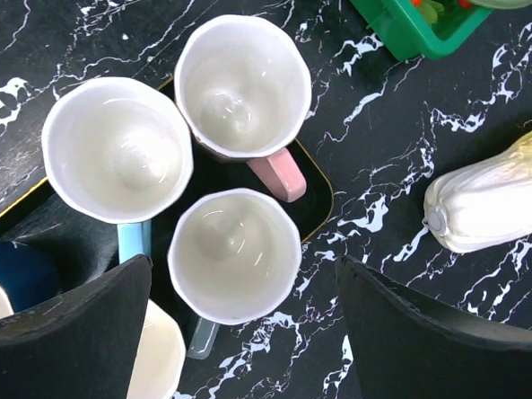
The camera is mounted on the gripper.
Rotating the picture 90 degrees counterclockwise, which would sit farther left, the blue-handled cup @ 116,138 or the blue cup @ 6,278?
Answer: The blue-handled cup
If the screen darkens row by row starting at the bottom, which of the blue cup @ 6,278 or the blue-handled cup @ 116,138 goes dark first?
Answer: The blue cup
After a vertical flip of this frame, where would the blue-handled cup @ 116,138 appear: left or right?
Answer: Left
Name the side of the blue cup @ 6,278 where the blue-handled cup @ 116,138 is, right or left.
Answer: Right
